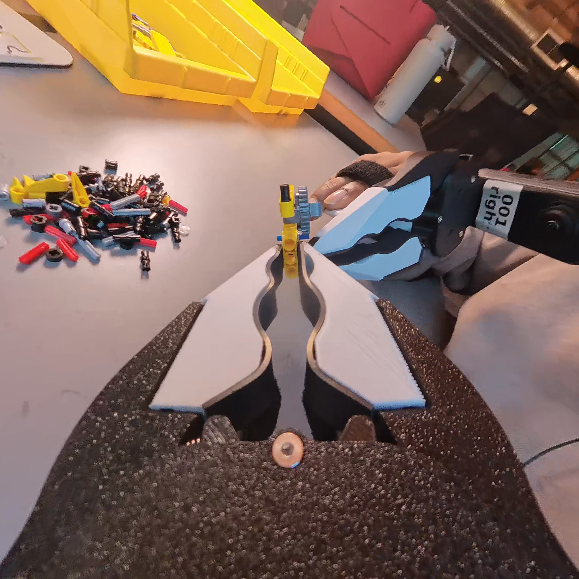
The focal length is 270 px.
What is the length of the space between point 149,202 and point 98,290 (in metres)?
0.087

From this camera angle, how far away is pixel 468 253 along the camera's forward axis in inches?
13.35

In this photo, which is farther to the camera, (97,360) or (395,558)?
(97,360)

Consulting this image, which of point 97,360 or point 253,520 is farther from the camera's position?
point 97,360

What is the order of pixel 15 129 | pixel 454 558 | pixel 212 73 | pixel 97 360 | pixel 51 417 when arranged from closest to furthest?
1. pixel 454 558
2. pixel 51 417
3. pixel 97 360
4. pixel 15 129
5. pixel 212 73

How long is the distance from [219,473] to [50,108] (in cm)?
31.9

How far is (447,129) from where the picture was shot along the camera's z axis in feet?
3.950

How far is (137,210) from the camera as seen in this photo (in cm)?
19.6

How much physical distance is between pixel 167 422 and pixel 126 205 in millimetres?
189

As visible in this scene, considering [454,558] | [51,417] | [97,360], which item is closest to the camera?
[454,558]

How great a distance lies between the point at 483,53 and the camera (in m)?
4.476

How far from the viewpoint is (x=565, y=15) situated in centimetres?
400.0

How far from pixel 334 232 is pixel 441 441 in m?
0.117

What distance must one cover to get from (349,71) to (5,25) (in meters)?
0.888

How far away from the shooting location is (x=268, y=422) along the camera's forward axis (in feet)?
0.561

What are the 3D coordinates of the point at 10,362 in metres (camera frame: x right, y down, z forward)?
(-0.125, 0.032, 0.129)

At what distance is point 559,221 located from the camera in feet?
0.526

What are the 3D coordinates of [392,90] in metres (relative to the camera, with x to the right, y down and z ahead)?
(0.310, -0.598, 0.780)

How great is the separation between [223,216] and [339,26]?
932 millimetres

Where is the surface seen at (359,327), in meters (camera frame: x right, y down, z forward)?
(0.022, 0.011, 0.086)

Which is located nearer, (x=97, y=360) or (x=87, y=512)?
(x=87, y=512)

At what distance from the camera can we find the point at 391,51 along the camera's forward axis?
31.26 inches

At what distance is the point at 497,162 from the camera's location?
0.918 m
